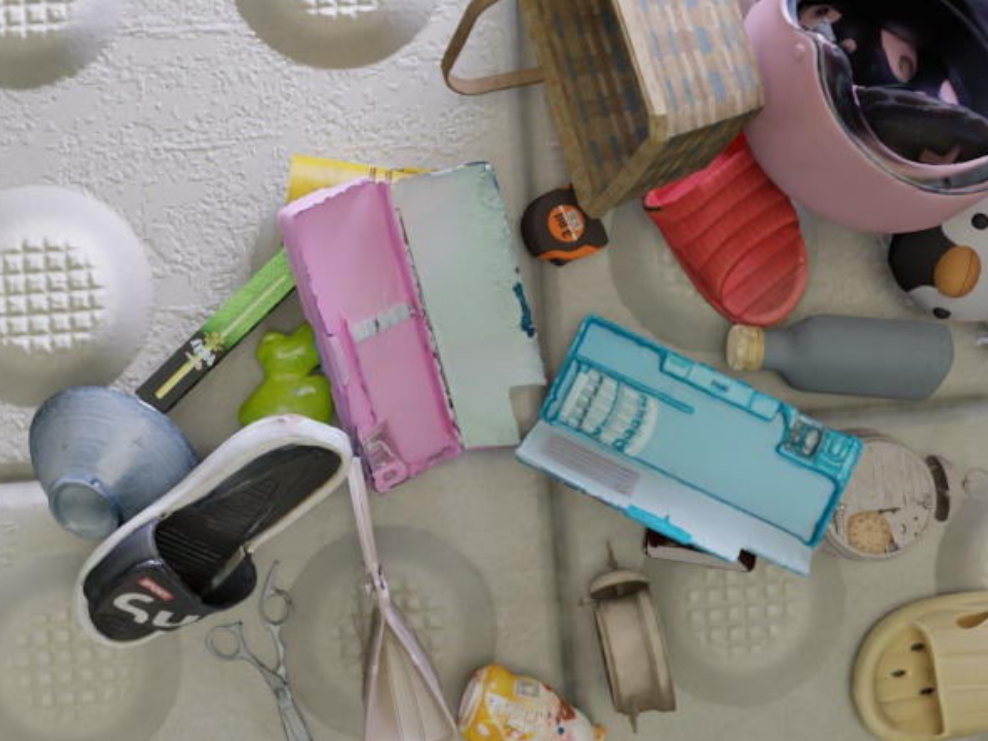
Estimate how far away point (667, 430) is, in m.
1.091
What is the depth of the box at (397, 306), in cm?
111.3
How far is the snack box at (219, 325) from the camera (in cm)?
112.6
